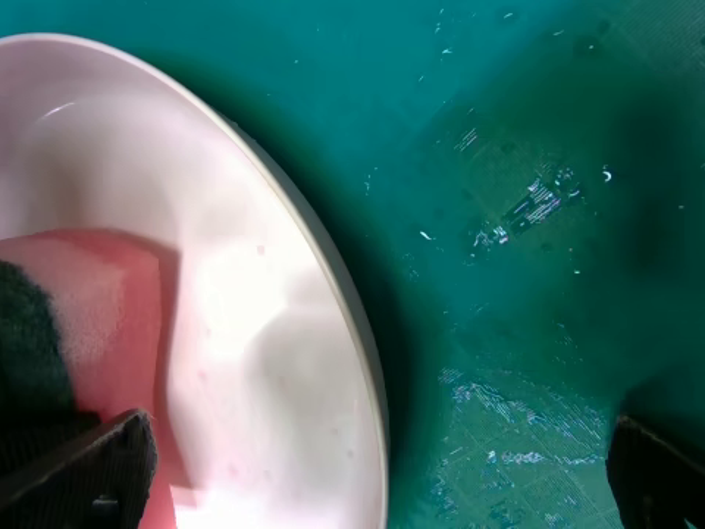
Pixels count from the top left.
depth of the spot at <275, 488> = 140 mm
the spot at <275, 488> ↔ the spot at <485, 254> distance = 94 mm
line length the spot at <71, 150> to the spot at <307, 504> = 126 mm
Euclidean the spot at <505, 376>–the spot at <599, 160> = 49 mm
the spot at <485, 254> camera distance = 98 mm
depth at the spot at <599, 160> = 85 mm
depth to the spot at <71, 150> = 147 mm
